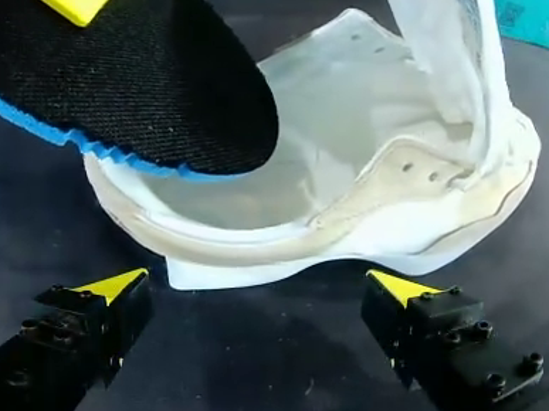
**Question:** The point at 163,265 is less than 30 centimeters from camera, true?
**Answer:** Yes.

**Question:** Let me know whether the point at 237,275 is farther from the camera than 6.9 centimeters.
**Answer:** Yes.

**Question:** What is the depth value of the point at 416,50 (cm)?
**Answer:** 10.8 centimeters.

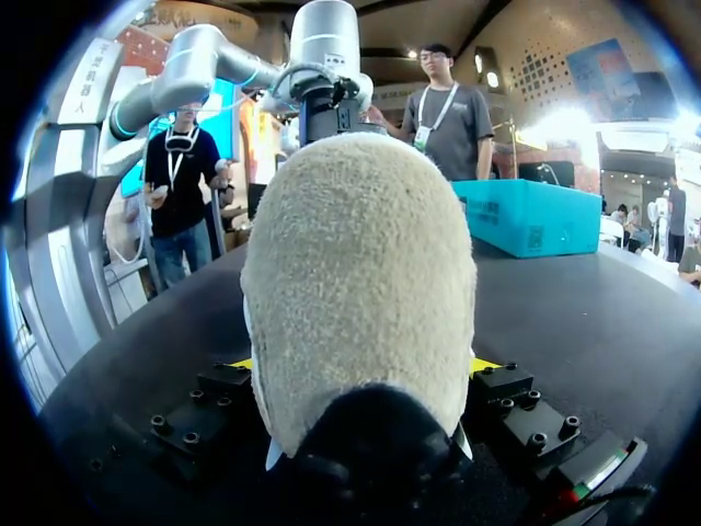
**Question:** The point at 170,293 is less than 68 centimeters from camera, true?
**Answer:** Yes.

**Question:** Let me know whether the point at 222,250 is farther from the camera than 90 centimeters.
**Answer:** Yes.

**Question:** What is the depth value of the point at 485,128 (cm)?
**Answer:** 90.9 centimeters.

